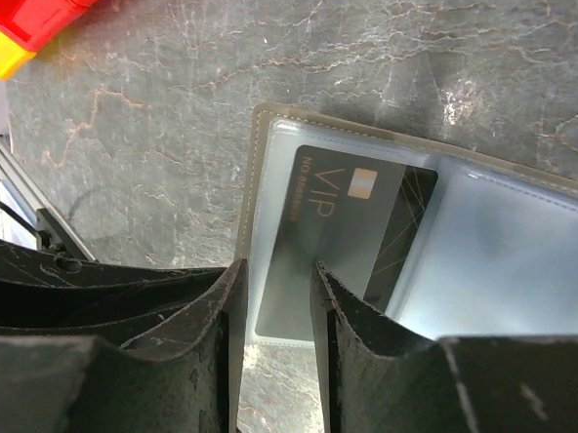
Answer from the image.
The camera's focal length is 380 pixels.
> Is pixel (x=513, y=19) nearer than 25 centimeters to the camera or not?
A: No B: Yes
B
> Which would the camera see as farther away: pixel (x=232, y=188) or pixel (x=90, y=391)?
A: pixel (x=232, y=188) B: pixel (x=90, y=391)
A
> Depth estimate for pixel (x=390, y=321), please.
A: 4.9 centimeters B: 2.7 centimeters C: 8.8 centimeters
C
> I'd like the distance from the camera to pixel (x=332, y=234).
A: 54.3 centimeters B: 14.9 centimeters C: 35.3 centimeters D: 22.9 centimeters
B
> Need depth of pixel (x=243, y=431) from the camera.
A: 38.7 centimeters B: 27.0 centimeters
B
